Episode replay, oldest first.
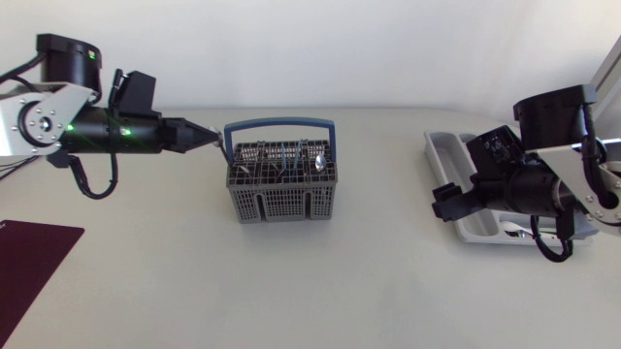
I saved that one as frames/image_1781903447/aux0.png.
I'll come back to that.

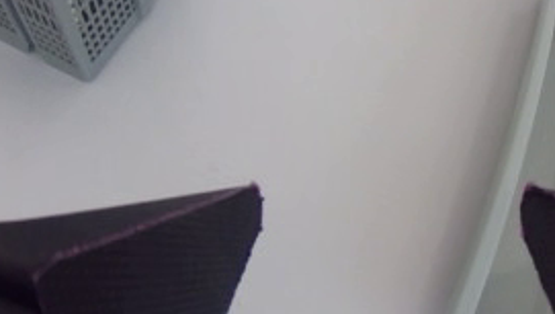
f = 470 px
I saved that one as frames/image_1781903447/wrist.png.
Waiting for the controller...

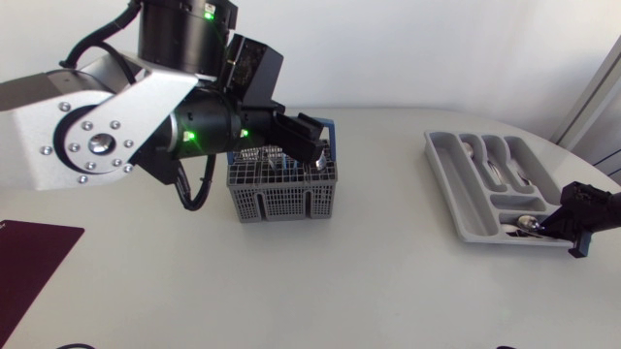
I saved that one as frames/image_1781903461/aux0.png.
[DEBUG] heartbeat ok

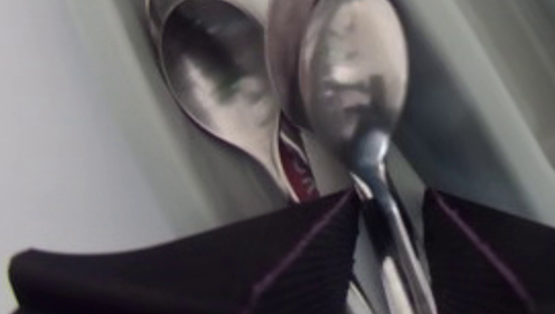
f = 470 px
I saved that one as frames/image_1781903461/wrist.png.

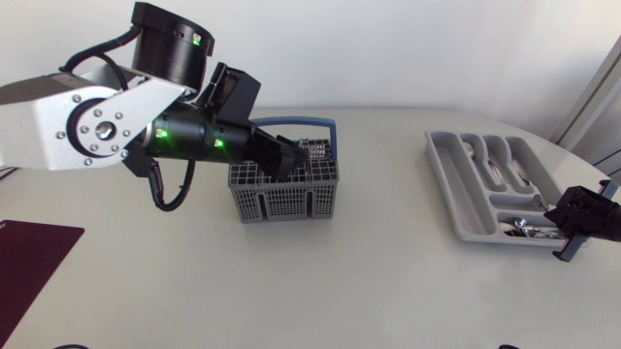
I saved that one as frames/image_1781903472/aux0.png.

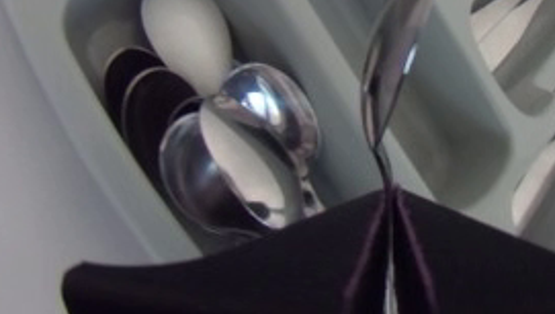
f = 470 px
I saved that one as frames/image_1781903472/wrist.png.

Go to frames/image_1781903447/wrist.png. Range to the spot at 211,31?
approx. 326mm
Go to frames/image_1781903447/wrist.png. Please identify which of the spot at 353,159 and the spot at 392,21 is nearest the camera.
the spot at 353,159
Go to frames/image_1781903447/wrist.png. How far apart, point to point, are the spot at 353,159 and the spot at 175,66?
approx. 135mm
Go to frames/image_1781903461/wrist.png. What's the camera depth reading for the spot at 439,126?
approx. 99mm
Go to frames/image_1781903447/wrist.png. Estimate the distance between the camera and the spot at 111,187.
approx. 276mm
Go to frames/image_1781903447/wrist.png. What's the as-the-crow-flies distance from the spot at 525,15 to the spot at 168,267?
approx. 388mm
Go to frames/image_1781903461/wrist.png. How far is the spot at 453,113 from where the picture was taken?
approx. 93mm
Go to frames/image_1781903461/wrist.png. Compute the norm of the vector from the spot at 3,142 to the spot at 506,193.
approx. 140mm
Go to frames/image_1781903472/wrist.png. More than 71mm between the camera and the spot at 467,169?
yes
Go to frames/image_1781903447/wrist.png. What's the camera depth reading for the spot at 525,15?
approx. 352mm
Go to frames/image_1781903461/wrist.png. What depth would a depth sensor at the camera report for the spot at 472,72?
approx. 87mm
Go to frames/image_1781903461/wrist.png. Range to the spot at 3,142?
approx. 128mm
